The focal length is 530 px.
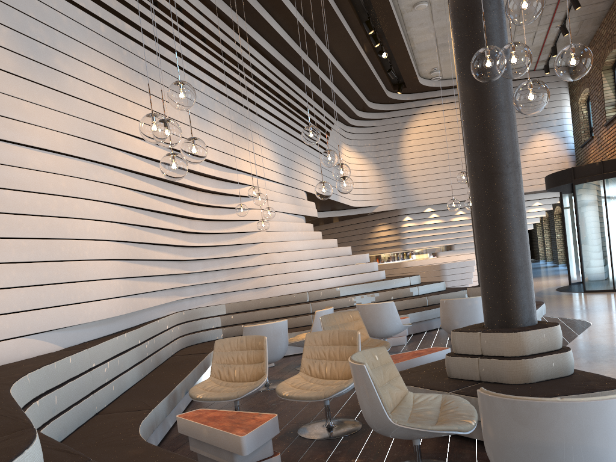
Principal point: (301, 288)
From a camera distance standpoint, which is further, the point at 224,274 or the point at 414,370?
the point at 224,274

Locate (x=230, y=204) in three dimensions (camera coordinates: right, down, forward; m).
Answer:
(-1.06, -1.25, 7.91)

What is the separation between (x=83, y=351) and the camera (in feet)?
13.4

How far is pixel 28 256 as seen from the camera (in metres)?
3.99

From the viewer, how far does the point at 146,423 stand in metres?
3.93

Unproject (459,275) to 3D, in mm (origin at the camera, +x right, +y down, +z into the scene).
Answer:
(4739, -378, 15963)

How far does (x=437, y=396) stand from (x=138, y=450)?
188cm

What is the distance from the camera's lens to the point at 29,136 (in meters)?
4.11

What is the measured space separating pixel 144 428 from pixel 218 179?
448 cm

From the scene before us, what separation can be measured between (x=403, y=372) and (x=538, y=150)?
13423 millimetres

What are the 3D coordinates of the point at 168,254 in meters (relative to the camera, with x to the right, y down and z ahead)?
(-1.65, -0.42, 6.58)

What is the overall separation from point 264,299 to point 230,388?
3965 millimetres

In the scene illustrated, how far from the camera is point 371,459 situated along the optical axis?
3558 mm

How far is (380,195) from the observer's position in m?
15.9

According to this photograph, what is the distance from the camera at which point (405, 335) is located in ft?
26.0

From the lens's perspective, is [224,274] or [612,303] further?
[612,303]

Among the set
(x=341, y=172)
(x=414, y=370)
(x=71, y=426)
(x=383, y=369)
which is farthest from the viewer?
(x=341, y=172)

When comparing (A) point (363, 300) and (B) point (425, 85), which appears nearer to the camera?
(A) point (363, 300)

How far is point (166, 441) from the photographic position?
14.8 ft

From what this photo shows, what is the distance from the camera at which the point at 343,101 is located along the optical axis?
13.6m

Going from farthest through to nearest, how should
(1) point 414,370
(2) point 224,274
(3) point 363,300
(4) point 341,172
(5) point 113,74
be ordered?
(3) point 363,300 → (2) point 224,274 → (5) point 113,74 → (4) point 341,172 → (1) point 414,370

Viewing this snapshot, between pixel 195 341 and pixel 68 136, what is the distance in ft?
13.0

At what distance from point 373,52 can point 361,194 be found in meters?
4.53
